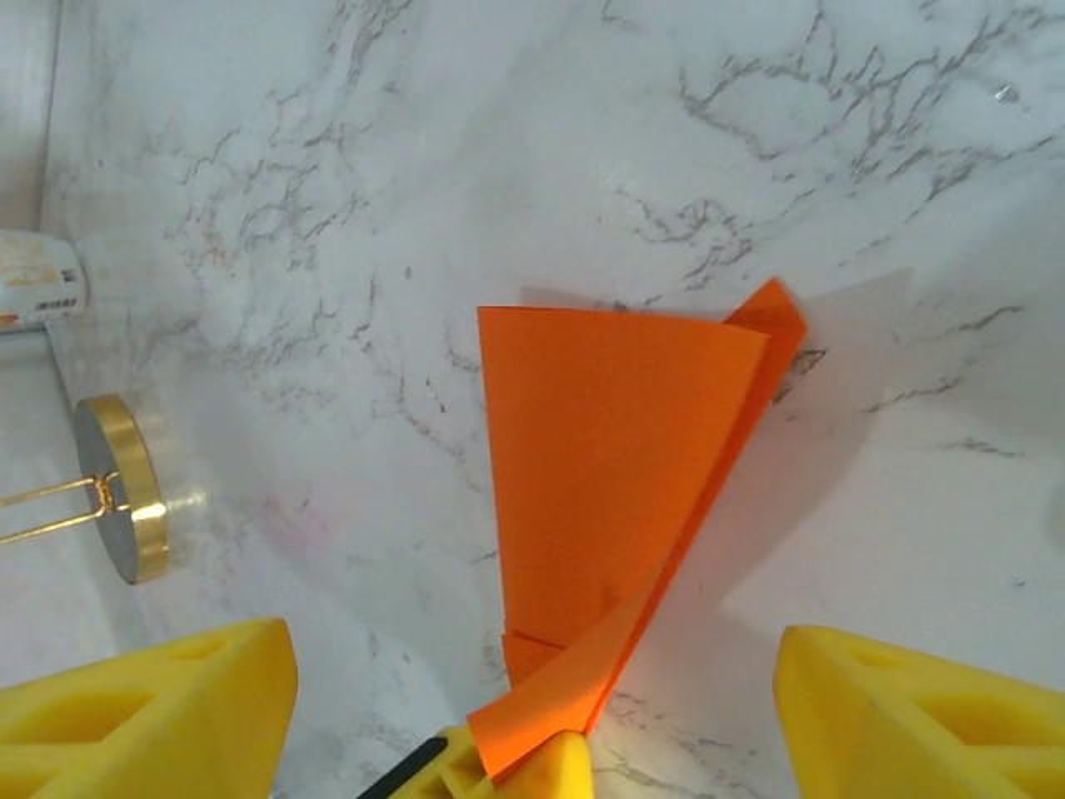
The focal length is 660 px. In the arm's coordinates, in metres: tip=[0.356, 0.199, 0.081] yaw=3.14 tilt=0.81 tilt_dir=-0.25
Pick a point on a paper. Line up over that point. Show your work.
Paper: pixel (598, 481)
Where the gripper would land: (765, 519)
Offset right in the picture ≈ -0.042 m
Offset up in the picture ≈ -0.002 m
Picture right, in the arm's axes = (cos(yaw), sin(yaw)) = (cos(3.14), sin(3.14)) = (-1.000, 0.002)
Picture up, in the arm's axes = (-sin(yaw), cos(yaw)) = (-0.002, -1.000)
Move = offset right × picture right + offset up × picture up = -0.042 × (-1.000, 0.002) + (-0.002) × (-0.002, -1.000) = (0.042, 0.002) m
Goal = tip + move = (0.356, 0.199) + (0.042, 0.002) = (0.398, 0.201) m
Length of the move = √(0.042² + 0.002²) = 0.042 m
Already lined up (within 0.02 m)? 0.042 ≥ 0.02, so no
